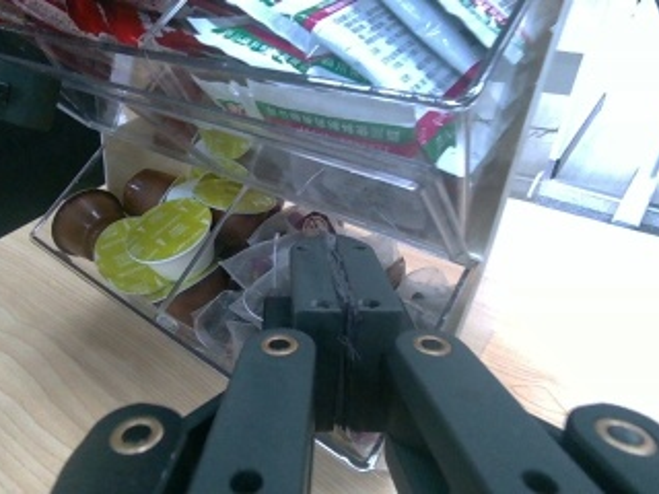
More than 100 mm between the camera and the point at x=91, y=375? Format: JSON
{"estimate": true}

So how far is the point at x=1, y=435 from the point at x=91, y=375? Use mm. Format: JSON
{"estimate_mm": 58}

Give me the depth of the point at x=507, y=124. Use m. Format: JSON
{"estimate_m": 0.159}

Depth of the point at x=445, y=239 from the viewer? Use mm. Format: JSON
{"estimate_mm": 175}

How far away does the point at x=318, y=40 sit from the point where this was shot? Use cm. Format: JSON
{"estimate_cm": 14.3}

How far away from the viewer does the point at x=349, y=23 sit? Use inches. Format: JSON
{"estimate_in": 5.7}

